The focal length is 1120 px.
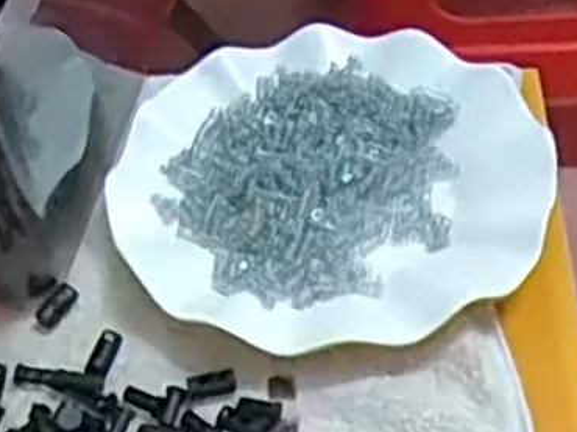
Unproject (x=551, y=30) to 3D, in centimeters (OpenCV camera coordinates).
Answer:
(25.2, -17.8, 105.9)

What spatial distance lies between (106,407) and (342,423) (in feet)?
0.29

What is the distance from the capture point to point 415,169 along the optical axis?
48.5 cm

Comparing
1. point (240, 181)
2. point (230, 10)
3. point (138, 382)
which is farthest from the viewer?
point (230, 10)

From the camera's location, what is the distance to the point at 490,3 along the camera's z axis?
148.5 centimetres

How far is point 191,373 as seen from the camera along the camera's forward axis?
0.43 meters

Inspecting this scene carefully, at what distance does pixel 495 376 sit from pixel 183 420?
0.382 feet

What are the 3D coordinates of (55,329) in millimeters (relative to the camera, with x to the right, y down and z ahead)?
(-93, 46, 454)

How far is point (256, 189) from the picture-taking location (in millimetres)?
475

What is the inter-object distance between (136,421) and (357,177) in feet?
0.46

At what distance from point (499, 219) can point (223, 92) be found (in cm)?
14.5

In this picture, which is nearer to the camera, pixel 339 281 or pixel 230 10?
pixel 339 281

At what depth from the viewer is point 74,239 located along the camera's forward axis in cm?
47.4

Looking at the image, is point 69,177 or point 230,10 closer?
point 69,177

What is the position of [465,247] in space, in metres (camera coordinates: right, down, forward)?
(0.071, 0.012, 0.445)

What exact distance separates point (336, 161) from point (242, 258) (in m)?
0.06

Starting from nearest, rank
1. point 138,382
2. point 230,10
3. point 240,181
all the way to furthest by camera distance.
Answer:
1. point 138,382
2. point 240,181
3. point 230,10

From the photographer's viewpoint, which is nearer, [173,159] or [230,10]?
[173,159]

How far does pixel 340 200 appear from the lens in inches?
18.55

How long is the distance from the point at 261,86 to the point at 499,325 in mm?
165

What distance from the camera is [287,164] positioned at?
48.0 centimetres

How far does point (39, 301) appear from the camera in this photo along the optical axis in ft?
1.50

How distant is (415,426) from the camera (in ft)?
1.33
